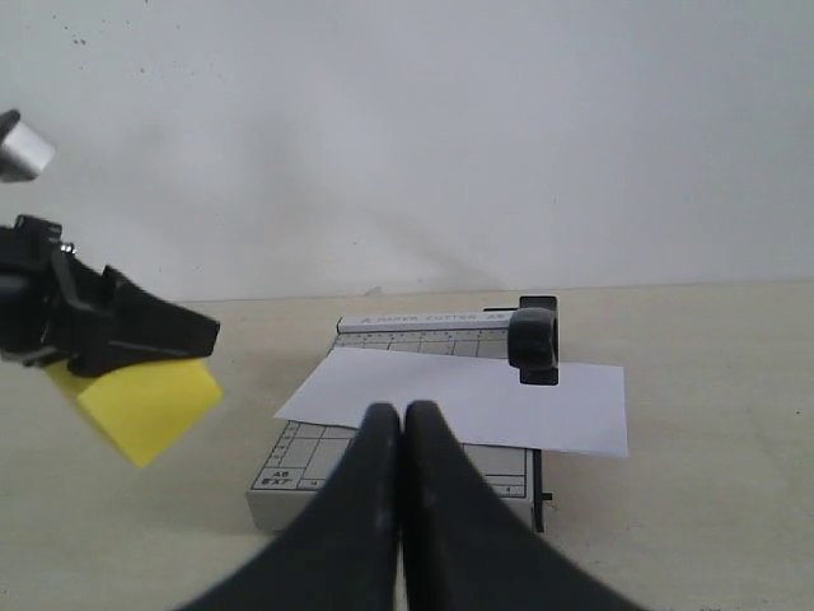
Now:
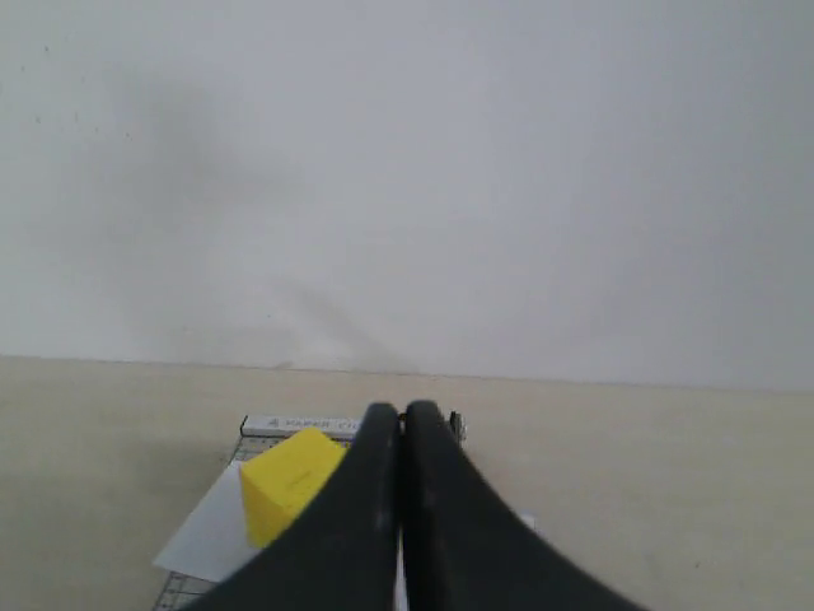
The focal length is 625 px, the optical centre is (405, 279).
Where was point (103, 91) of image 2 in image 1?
[196, 38]
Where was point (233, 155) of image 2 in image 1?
[313, 85]
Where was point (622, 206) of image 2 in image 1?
[696, 88]
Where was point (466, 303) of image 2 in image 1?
[543, 210]
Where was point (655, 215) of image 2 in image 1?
[732, 93]
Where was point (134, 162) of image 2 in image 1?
[226, 103]
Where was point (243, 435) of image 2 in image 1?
[339, 332]
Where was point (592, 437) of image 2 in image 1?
[682, 323]
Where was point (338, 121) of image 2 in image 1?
[407, 37]
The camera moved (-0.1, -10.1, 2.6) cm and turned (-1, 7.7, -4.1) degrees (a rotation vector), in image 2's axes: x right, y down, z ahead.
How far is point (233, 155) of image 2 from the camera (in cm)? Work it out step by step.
In image 1: (313, 85)
Lens distortion: small
With the camera's turn undone = (313, 85) rotated by (1, -7.7, 4.1) degrees = (239, 58)
Parallax in y = 58 - 155 = -97 px
Pixels from centre = 58 - 279 = -221 px
Depth = (focal length · move down - pixels from centre · move ahead) / parallax = (625 · (-10.1) - (-221) · 2.6) / (-97) = (-6312.5 - (-574.6)) / (-97) = -5737.9 / (-97) = 59.2 cm
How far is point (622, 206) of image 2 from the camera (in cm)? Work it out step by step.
In image 1: (696, 88)
Lens distortion: small
With the camera's turn undone = (696, 88) rotated by (1, -7.7, 4.1) degrees = (613, 104)
Parallax in y = 104 - 206 = -102 px
Pixels from centre = 104 - 279 = -175 px
Depth = (focal length · move down - pixels from centre · move ahead) / parallax = (625 · (-10.1) - (-175) · 2.6) / (-102) = (-6312.5 - (-455)) / (-102) = -5857.5 / (-102) = 57.4 cm
